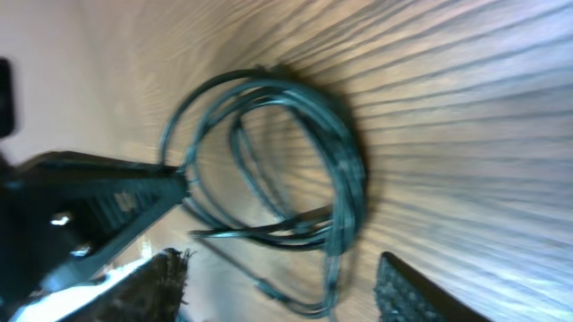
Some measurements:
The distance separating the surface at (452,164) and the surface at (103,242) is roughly 18.8 cm.
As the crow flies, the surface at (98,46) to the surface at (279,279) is 75.0 cm.
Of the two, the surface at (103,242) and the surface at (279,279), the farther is the surface at (279,279).
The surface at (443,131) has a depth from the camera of 13.4 cm.
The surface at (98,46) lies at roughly 72.1 cm from the camera.
